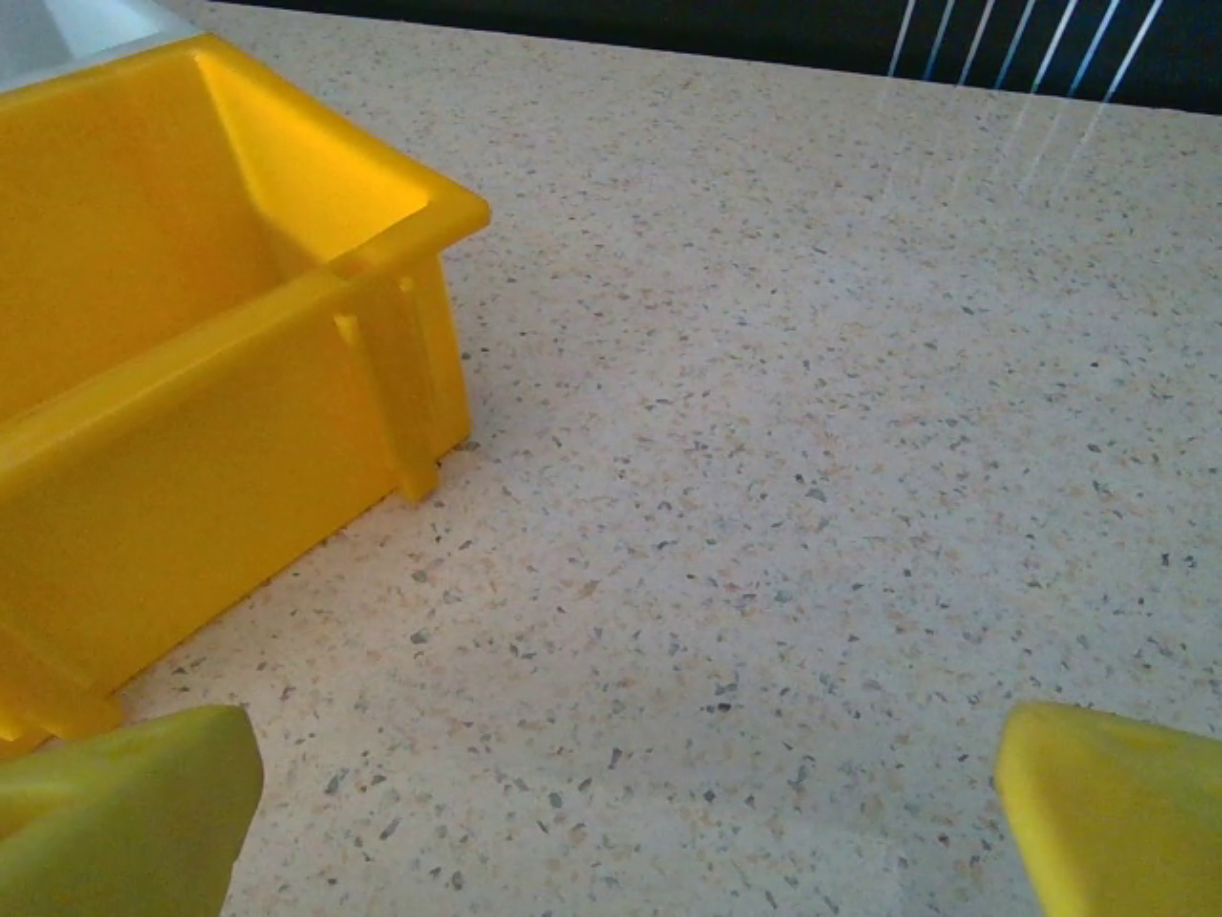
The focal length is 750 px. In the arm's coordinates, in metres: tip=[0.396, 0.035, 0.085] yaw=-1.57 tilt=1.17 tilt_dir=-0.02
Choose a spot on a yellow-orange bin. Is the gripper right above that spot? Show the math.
Yellow-orange bin: pixel (174, 344)
Going straight down, the gripper lands at: (607, 879)
Offset right in the picture ≈ -0.080 m
Offset up in the picture ≈ 0.069 m
Picture right, in the arm's axes = (cos(yaw), sin(yaw)) = (cos(-1.57), sin(-1.57)) = (0.001, -1.000)
Picture up, in the arm's axes = (-sin(yaw), cos(yaw)) = (1.000, 0.001)
Move = offset right · picture right + offset up · picture up = -0.080 · (0.001, -1.000) + 0.069 · (1.000, 0.001) = (0.069, 0.080) m
New position = tip + move = (0.396, 0.035) + (0.069, 0.080) = (0.465, 0.115) m
Length of the move = √(0.069² + 0.080²) = 0.106 m
Lined up (within 0.02 m)? 0.106 ≥ 0.02, so no
